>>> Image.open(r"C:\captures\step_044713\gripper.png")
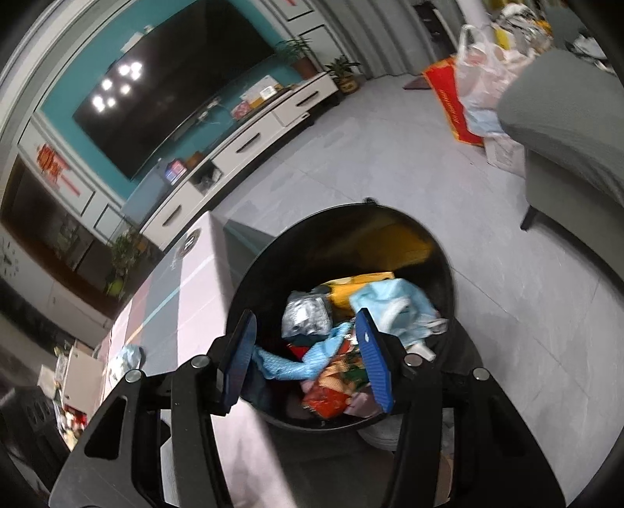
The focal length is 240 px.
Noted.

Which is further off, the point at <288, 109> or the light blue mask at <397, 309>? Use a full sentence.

Depth comparison of the point at <288, 109> and the light blue mask at <397, 309>: the farther is the point at <288, 109>.

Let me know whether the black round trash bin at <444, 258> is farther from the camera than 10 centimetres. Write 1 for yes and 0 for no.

1

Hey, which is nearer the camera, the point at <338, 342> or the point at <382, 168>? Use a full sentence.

Measured from the camera, the closer of the point at <338, 342> and the point at <382, 168> is the point at <338, 342>.

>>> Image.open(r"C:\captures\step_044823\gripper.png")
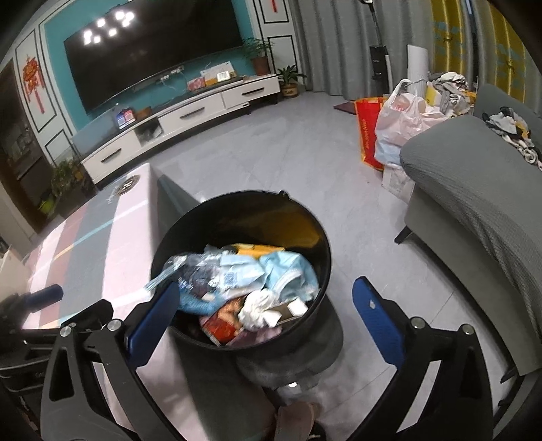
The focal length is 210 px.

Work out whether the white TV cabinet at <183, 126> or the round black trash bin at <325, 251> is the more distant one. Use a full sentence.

Of the two, the white TV cabinet at <183, 126> and the round black trash bin at <325, 251>, the farther is the white TV cabinet.

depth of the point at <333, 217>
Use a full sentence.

The camera sees the point at <333, 217> at a depth of 79.7 centimetres.

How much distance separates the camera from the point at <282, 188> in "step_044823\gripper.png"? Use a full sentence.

The range from the camera to the point at <282, 188> in "step_044823\gripper.png" is 97.8 centimetres.

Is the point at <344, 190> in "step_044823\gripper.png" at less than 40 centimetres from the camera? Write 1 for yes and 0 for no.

0

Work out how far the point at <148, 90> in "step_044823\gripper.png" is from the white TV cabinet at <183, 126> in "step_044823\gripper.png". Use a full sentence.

The segment joining the point at <148, 90> in "step_044823\gripper.png" and the white TV cabinet at <183, 126> in "step_044823\gripper.png" has a length of 54.8 centimetres.

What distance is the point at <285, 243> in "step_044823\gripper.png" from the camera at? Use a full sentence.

From where the picture was taken, the point at <285, 243> in "step_044823\gripper.png" is about 32.3 centimetres away.

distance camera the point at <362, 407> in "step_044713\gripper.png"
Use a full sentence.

The z-distance from the camera to the point at <362, 407> in "step_044713\gripper.png" is 16.2 centimetres.

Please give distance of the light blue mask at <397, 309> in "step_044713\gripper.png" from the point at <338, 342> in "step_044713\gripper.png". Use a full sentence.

Going straight from the light blue mask at <397, 309> in "step_044713\gripper.png" to the point at <338, 342> in "step_044713\gripper.png" covers 8.4 centimetres.

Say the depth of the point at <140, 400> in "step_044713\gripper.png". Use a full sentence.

The point at <140, 400> in "step_044713\gripper.png" is at a depth of 5.0 centimetres.

